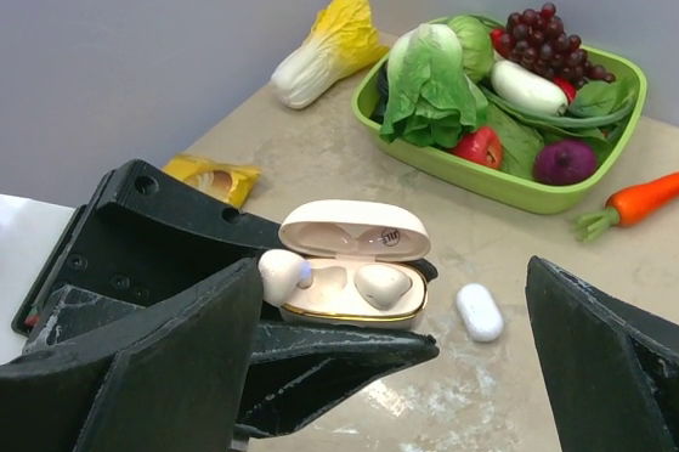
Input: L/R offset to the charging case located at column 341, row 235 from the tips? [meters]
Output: It comes to 0.019 m left.
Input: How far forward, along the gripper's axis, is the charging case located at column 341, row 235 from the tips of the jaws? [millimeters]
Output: 20 mm ahead.
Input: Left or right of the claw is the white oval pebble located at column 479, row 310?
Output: I'd say right.
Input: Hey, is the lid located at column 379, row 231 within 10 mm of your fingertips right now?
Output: No.
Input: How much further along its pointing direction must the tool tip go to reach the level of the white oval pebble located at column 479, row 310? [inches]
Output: Roughly 6.5 in ahead of the tips.
